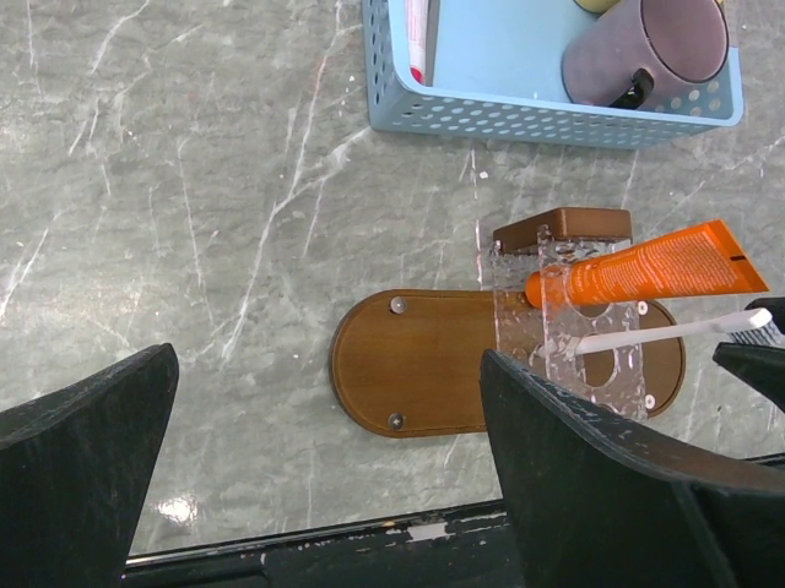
Comparing the white toothbrush at (748, 325) with the toothbrush handle at (604, 342), the fingertips are nearer to the white toothbrush.
